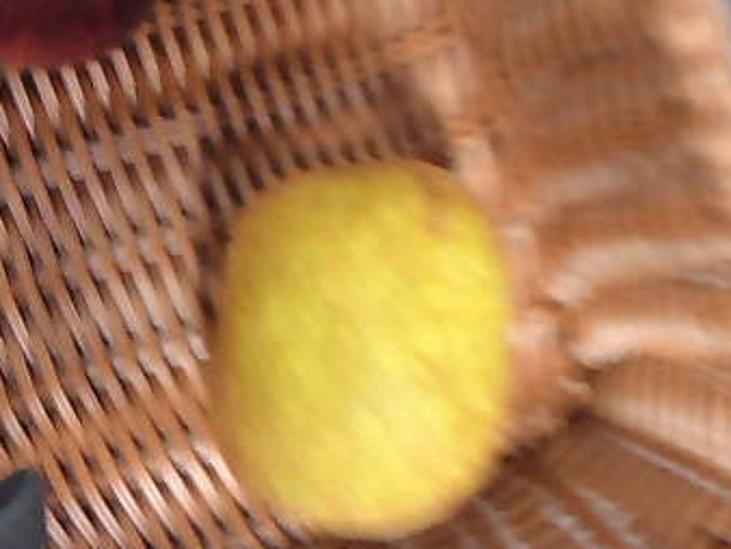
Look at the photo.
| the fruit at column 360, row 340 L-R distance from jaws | Left by 1.0 centimetres |
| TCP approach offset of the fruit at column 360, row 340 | 4.7 centimetres |
